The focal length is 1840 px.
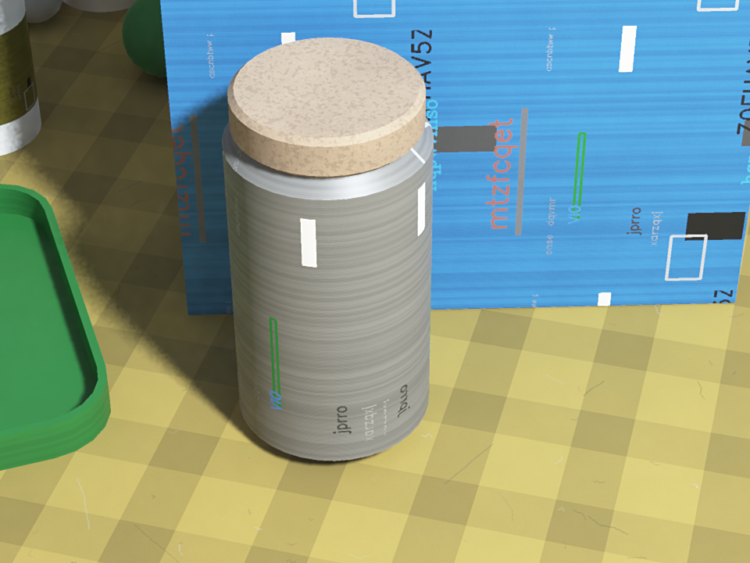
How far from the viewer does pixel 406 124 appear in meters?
0.573

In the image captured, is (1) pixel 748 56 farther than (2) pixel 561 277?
No

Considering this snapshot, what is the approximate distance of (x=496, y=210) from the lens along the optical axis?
686 millimetres

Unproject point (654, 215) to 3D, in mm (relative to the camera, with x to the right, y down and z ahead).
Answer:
(104, -25, 689)

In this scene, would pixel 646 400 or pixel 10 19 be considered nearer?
pixel 646 400

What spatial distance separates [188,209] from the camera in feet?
2.235

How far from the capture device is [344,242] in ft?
1.911

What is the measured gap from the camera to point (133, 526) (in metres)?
0.625

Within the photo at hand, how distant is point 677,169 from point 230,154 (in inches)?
7.08

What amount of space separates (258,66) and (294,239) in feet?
0.193

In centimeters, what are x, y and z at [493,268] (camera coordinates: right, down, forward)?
(4.5, -0.5, 70.2)

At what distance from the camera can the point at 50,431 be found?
64.3 cm

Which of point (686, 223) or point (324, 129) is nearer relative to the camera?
point (324, 129)

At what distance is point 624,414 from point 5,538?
0.223 meters

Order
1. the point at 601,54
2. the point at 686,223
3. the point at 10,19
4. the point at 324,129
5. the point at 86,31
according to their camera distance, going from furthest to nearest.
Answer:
the point at 86,31, the point at 10,19, the point at 686,223, the point at 601,54, the point at 324,129

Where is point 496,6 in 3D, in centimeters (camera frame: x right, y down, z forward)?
(4.2, -9.4, 63.2)

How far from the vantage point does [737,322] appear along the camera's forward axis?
708mm

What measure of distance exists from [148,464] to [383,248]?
126mm

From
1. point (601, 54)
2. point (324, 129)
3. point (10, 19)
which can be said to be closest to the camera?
point (324, 129)

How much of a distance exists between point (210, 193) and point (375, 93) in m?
0.115

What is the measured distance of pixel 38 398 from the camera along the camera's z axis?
671mm

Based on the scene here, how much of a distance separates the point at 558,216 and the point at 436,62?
0.083 meters

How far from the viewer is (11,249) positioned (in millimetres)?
742
